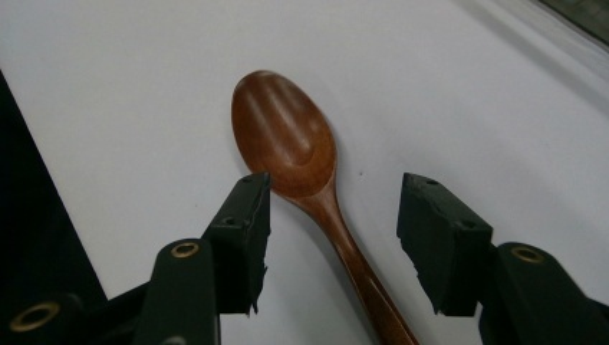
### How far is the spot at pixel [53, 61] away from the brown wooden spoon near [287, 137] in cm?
16.4 cm.

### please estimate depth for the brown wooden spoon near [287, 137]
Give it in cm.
12.7 cm.

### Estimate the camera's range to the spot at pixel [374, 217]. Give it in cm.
13.5 cm.

